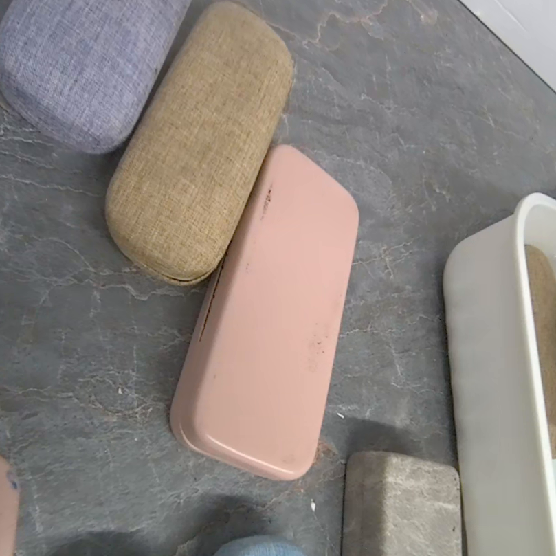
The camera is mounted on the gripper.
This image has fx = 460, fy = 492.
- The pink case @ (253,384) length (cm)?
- ~16.1 cm
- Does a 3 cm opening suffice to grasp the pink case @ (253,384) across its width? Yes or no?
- no
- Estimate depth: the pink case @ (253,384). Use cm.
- ~21.2 cm
